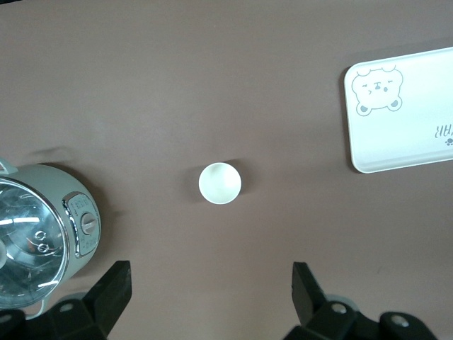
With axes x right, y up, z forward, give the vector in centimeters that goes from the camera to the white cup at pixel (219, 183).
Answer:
[-1.6, -1.9, 50.0]
